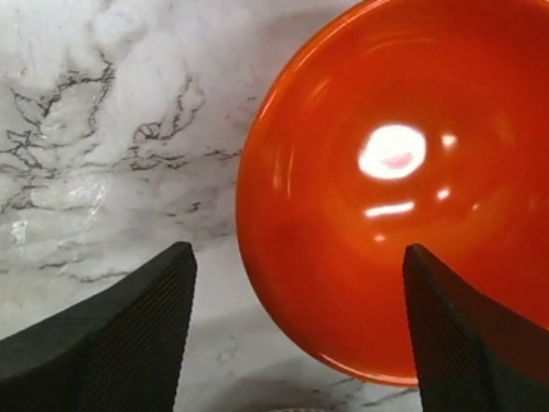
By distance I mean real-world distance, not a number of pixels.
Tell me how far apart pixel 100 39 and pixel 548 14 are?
12.6cm

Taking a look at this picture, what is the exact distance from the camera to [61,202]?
193mm

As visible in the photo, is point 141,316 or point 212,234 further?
point 212,234

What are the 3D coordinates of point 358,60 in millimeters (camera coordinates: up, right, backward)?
(39, 23, -154)

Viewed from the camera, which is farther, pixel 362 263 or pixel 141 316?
pixel 362 263

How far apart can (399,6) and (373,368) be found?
9.6 cm

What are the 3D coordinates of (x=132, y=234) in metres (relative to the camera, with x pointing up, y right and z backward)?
(-0.009, -0.047, -0.200)

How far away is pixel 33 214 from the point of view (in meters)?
0.193

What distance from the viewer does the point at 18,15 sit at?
0.172 meters

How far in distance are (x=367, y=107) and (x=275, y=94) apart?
44 mm

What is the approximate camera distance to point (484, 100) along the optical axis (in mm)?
166

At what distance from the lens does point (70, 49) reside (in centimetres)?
17.7

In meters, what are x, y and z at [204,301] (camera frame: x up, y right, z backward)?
(-0.034, -0.025, -0.212)

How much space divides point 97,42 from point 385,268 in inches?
4.42

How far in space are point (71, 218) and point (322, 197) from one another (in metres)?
0.083

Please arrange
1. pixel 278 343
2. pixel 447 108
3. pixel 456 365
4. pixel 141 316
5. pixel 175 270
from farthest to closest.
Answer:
pixel 278 343 > pixel 447 108 > pixel 175 270 > pixel 141 316 > pixel 456 365

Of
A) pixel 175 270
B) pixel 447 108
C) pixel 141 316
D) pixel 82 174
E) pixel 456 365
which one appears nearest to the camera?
pixel 456 365

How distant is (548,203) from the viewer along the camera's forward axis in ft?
0.557

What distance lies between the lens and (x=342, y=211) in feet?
0.583

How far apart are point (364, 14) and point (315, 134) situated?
0.044m

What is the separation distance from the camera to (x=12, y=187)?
0.189 metres

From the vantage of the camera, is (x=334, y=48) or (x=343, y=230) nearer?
(x=334, y=48)

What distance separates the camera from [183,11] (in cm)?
17.7
